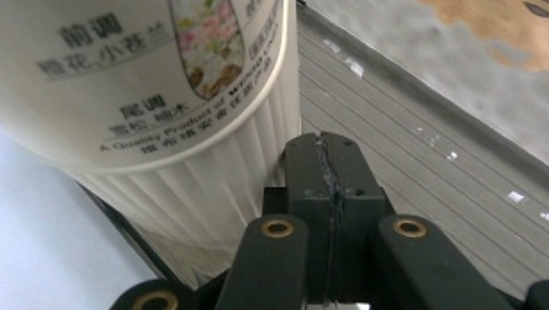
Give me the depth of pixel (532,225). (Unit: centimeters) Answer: 16.9 centimeters
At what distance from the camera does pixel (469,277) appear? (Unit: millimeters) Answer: 59 millimeters
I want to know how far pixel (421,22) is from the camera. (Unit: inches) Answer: 7.1 inches
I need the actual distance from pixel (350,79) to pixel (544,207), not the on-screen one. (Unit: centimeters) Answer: 11.0 centimeters
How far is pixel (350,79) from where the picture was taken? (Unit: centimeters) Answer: 20.9 centimeters
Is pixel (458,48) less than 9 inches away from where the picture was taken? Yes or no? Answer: Yes
